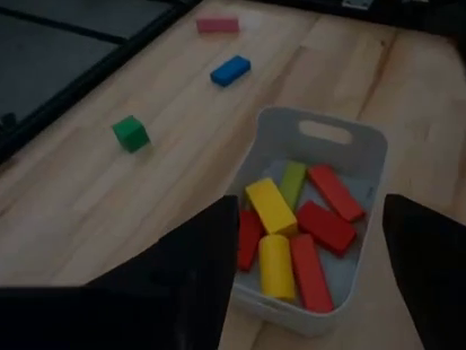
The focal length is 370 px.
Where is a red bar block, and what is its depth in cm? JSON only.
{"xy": [304, 252], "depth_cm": 34.4}
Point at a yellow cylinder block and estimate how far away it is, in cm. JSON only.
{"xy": [275, 265], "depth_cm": 32.7}
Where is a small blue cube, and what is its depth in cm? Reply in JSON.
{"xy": [236, 67], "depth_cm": 55.8}
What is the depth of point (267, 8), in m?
0.709
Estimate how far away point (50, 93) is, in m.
1.915
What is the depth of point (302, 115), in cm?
38.9
